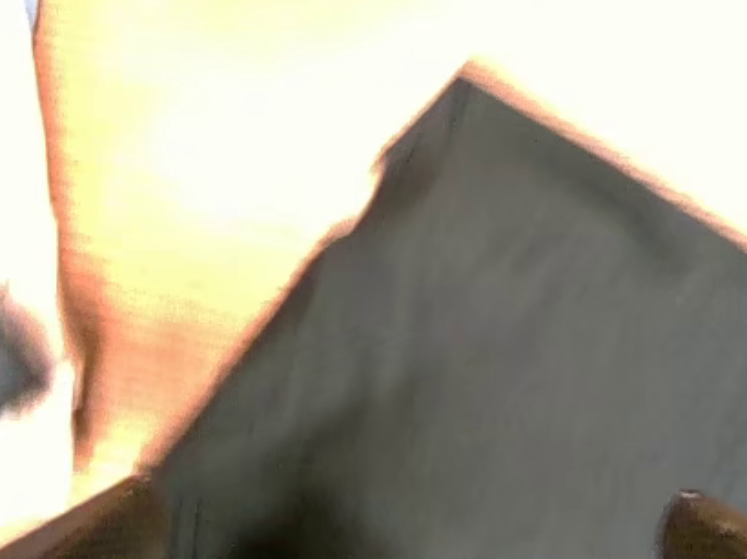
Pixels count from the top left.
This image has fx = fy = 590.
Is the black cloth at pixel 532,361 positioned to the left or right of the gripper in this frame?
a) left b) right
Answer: b
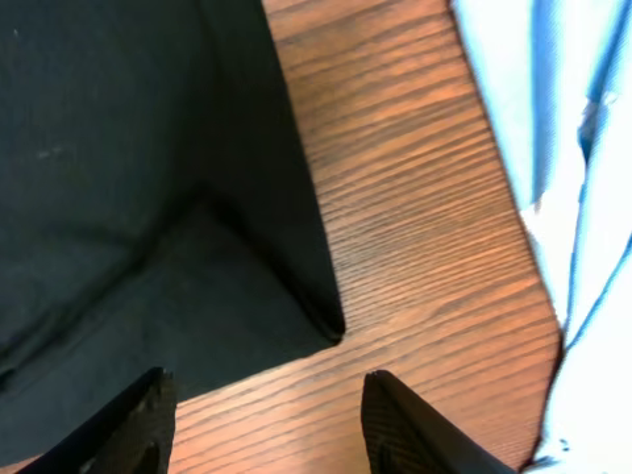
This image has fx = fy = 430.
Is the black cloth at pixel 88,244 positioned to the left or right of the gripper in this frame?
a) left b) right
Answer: a
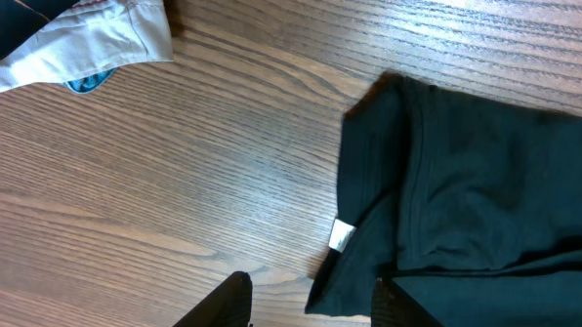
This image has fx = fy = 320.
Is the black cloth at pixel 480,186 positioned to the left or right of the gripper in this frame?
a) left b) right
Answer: b
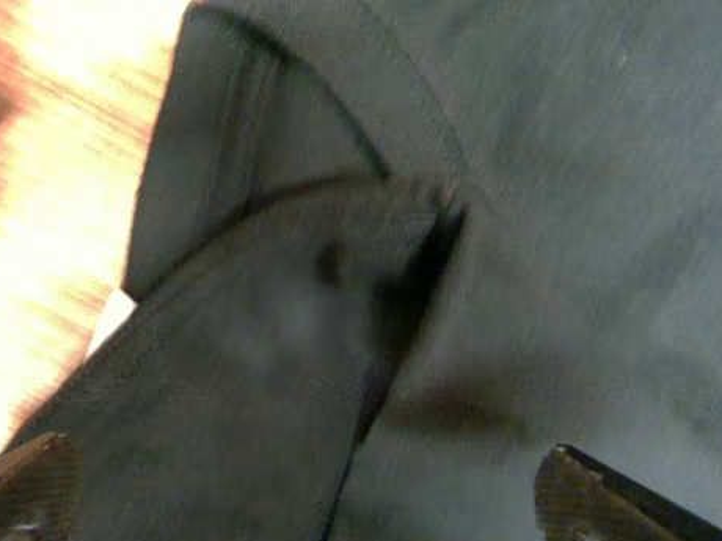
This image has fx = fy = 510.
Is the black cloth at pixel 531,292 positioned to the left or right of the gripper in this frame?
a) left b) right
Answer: b
